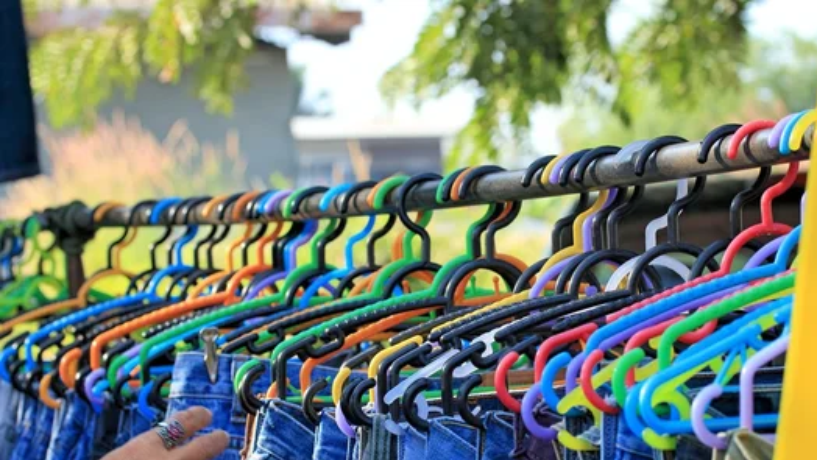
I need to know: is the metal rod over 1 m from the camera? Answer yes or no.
yes

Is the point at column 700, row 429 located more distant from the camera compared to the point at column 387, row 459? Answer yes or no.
no

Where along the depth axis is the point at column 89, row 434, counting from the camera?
roughly 4.05 m

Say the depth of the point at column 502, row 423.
roughly 3.00 m

